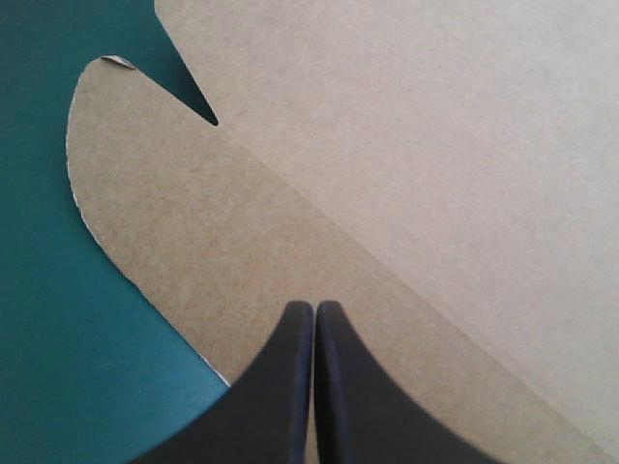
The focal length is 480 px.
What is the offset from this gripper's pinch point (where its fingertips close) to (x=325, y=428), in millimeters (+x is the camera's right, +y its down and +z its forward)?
(2, 6, -38)

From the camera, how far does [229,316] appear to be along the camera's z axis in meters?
0.256

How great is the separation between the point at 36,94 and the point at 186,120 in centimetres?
10.8

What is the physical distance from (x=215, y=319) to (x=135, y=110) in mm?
147

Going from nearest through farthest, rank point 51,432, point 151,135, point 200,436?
1. point 200,436
2. point 51,432
3. point 151,135

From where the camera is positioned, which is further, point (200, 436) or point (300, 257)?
point (300, 257)

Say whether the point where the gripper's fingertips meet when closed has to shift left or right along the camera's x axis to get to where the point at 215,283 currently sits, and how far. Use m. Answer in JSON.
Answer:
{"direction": "left", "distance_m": 0.053}

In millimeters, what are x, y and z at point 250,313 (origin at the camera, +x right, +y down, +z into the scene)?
(-31, 56, 257)

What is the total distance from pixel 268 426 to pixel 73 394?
0.696 feet

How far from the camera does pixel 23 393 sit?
23.8 cm

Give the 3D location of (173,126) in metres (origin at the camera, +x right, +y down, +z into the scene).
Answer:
(-0.085, -0.053, 0.303)

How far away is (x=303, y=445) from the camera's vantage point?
64 mm

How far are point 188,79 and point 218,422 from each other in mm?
297

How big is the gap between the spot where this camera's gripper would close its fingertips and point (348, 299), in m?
0.141

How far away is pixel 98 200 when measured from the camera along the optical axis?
0.941ft

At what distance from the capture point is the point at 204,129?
302mm

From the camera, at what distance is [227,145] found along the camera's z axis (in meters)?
0.297

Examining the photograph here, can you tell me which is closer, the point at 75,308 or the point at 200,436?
the point at 200,436

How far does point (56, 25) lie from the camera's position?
35.0 cm

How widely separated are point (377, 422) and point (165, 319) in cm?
20.7

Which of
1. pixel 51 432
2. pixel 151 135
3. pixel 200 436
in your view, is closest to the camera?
pixel 200 436

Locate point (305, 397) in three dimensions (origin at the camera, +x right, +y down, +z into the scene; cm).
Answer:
(-0.1, 3.1, 7.9)

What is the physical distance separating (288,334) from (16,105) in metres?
0.303

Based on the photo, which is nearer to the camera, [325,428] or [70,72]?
[325,428]

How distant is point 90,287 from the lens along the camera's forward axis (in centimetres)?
26.3

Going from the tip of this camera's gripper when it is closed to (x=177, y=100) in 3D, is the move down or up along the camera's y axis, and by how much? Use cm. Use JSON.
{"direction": "up", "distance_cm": 10.5}

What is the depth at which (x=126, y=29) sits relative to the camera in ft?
1.148
